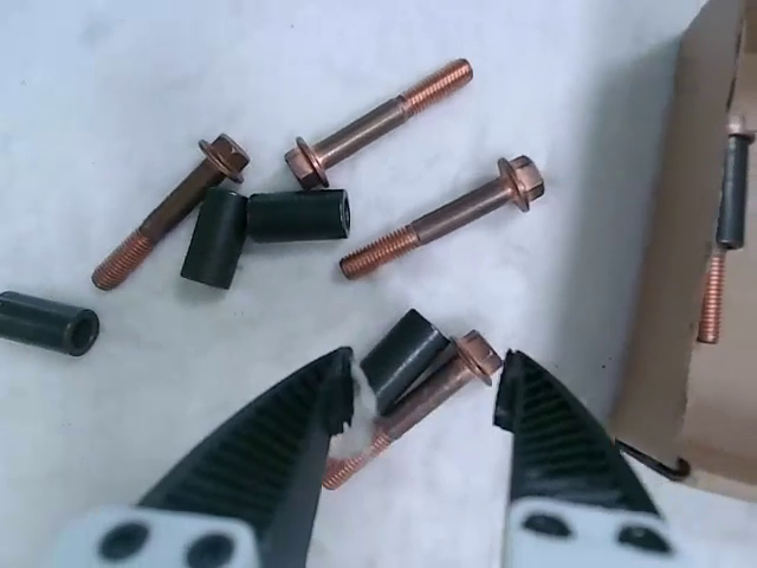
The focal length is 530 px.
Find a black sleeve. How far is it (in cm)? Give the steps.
Location: (406, 350)
Opposite edges: (373, 389), (431, 324)
Span in pixels = √((431 − 373)² + (389 − 324)²) = 87 px
Actual span ≈ 2.8 cm
Distance = focal length × actual span / span in pixels = 530 × 2.8 / 87 = 17.1 cm
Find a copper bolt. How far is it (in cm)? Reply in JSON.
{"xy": [415, 401], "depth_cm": 17.4}
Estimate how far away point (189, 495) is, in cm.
8.4
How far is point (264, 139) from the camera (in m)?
0.20
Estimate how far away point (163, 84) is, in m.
0.21
